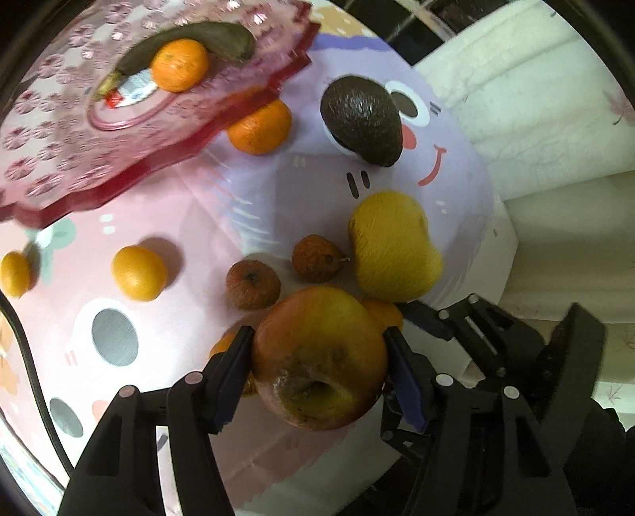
I need to know: is the point at (513,227) over 50 cm from the camera? Yes or no?
No
From where the camera stands, is the point at (489,170) or the point at (384,116) closer?
The point at (384,116)
In terms of distance from the camera, does the point at (485,107) exceed the point at (254,253)? Yes or no?
Yes
camera to the point at (516,328) distance pls
[cm]
12.6 cm
